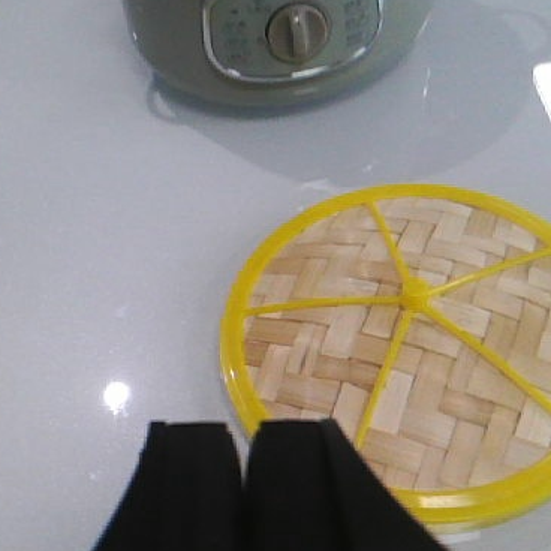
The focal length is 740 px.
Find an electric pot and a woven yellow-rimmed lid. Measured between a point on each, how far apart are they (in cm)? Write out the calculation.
Electric pot: pixel (243, 18), depth ~ 48.4 cm
Woven yellow-rimmed lid: pixel (431, 318), depth ~ 39.4 cm
Difference across the image ~ 21.6 cm
Depth difference = 48.4 - 39.4 = 9.0 cm
Distance = sqrt(difference across the image**2 + depth difference**2) = sqrt(21.6**2 + 9.0**2) = 23.4 cm
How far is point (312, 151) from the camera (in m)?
0.541
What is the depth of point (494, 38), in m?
0.592
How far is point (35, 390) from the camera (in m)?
0.446
